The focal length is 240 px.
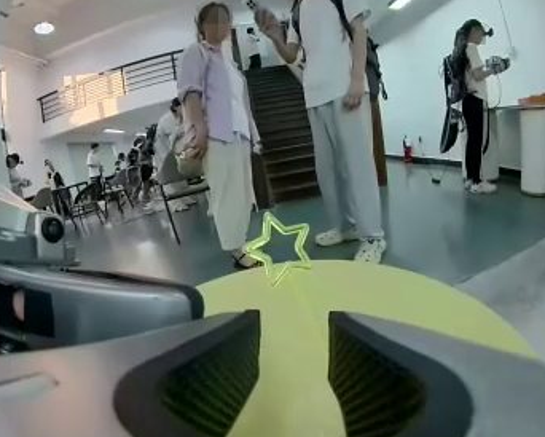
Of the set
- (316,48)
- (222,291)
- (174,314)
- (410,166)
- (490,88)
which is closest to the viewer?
(174,314)

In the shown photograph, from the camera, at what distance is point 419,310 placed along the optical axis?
31.1 centimetres

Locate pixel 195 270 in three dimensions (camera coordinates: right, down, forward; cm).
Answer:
(-51.5, 34.8, 158.1)

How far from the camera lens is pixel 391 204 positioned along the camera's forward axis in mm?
1965

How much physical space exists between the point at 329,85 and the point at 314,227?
1.042 meters

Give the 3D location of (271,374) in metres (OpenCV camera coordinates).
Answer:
(-0.004, 0.192, 0.275)

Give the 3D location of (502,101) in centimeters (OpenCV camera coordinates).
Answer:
(235.2, -116.0, 165.8)

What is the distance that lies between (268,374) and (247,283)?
227mm

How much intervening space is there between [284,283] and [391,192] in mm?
2222

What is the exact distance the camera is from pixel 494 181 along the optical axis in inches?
72.37

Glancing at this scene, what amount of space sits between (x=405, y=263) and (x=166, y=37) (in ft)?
24.217

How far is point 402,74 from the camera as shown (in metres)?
3.137

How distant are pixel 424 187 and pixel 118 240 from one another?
3.418 meters

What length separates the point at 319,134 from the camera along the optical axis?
1.223m

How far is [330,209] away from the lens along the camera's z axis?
1391mm

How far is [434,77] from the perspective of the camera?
2.528m

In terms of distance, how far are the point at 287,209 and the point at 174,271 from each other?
1.198 metres

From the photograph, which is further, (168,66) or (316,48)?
(168,66)

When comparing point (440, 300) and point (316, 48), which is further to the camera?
point (316, 48)

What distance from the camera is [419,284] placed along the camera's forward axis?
362 millimetres

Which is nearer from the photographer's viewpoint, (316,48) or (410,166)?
(316,48)

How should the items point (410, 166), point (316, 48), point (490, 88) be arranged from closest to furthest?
point (316, 48), point (490, 88), point (410, 166)

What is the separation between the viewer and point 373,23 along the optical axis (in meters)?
3.161
